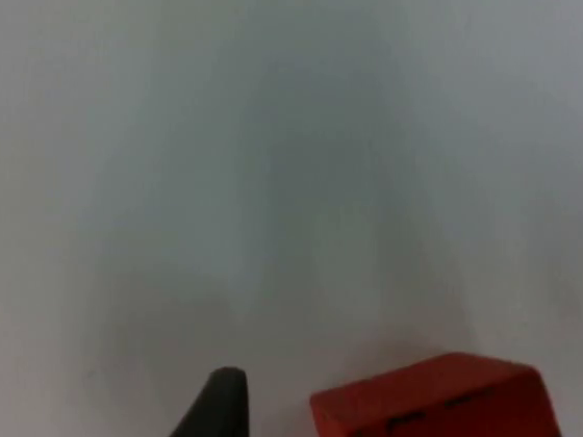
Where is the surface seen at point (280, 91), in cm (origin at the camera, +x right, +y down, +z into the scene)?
(-0.3, -3.9, 19.7)

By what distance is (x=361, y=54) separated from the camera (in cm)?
20.4

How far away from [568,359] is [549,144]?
0.07 m

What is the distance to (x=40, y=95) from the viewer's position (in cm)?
18.7

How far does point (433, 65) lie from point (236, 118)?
0.216 ft

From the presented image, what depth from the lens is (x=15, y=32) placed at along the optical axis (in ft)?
0.63

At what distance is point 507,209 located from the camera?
198mm

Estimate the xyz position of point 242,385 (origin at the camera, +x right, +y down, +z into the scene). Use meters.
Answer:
(-0.008, 0.028, 0.104)

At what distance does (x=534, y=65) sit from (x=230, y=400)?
164 millimetres

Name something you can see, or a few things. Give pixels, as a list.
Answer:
- red block (434, 421)

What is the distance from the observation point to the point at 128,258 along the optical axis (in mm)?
179

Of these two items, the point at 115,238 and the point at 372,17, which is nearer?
the point at 115,238

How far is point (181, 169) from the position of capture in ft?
0.61

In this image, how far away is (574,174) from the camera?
0.20m

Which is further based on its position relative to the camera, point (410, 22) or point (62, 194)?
point (410, 22)

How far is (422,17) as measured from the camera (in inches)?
8.27

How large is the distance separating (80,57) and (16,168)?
3.9cm
